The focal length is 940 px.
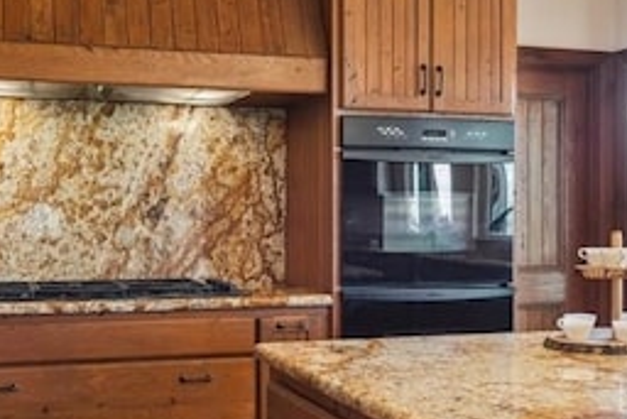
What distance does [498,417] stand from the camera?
1.36m

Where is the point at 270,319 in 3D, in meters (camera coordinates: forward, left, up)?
(3.35, 0.15, -0.40)

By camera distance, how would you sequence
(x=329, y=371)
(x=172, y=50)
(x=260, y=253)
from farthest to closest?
1. (x=260, y=253)
2. (x=172, y=50)
3. (x=329, y=371)

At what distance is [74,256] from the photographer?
371 cm

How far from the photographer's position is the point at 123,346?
10.4 ft

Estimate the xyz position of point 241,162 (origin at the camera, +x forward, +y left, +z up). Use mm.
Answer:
(3922, 302, 191)

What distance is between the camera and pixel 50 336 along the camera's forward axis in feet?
10.2

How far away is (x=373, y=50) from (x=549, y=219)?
1.47 metres

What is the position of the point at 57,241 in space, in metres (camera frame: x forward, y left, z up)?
(3.69, 1.01, -0.13)

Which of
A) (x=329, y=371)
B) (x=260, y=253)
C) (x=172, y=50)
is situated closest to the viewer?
(x=329, y=371)

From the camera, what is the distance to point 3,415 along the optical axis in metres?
3.06

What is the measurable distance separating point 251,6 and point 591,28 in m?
1.83

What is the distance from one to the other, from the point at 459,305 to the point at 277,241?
826 mm

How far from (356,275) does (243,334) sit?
50 centimetres

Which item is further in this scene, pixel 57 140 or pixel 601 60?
pixel 601 60

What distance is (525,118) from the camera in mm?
4460

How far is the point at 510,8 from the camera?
3765 mm

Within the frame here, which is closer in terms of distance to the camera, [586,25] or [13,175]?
[13,175]

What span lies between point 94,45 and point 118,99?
44 centimetres

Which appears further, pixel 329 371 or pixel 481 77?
pixel 481 77

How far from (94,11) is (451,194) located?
1.50 metres

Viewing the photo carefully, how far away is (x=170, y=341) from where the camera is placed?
3219 millimetres

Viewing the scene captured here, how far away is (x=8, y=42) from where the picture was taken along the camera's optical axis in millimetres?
3169
